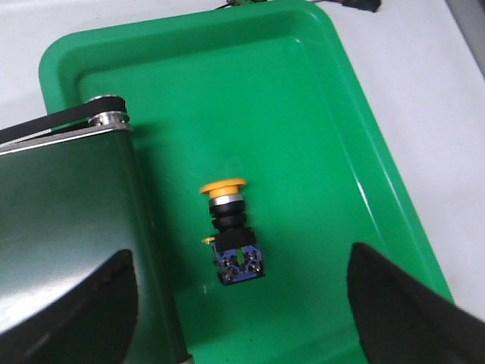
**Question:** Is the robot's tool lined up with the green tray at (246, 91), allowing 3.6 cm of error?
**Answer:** yep

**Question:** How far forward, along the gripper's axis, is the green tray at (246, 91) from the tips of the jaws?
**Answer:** ~26 cm

